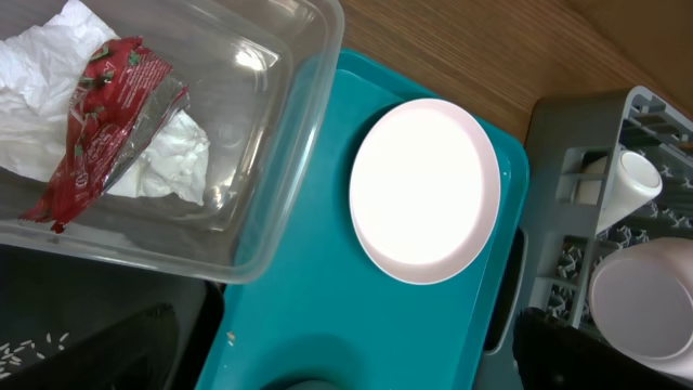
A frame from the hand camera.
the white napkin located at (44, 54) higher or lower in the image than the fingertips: Higher.
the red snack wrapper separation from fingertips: 7.9 inches.
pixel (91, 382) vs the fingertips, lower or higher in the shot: Lower.
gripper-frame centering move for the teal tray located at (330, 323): 0.7 inches to the left, 7.5 inches down.
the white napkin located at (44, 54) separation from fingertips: 10.0 inches.
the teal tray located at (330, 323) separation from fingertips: 10.5 inches.
